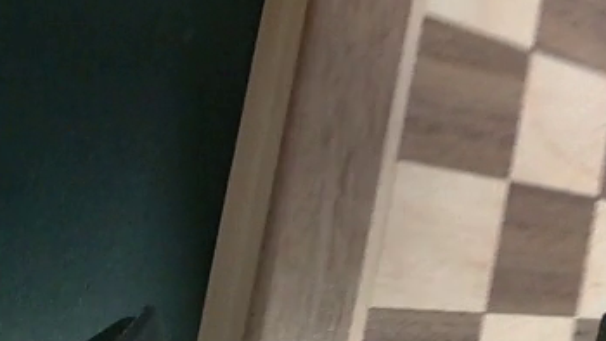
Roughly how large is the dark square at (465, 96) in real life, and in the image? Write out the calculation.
Real size ≈ 2.9 cm
Edges: (452, 167), (477, 36)
Size in the image = √((477 - 452)² + (167 - 36)²) = 133 px
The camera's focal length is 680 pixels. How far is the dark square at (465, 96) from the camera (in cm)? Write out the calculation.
Distance = focal length · real size / size in the image = 680 · 2.9 / 133 = 14.8 cm
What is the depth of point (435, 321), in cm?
14.7
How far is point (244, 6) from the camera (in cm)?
14.6
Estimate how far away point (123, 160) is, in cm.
13.4
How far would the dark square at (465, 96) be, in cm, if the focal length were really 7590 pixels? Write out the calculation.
Distance = focal length · real size / size in the image = 7590 · 2.9 / 133 = 165.5 cm
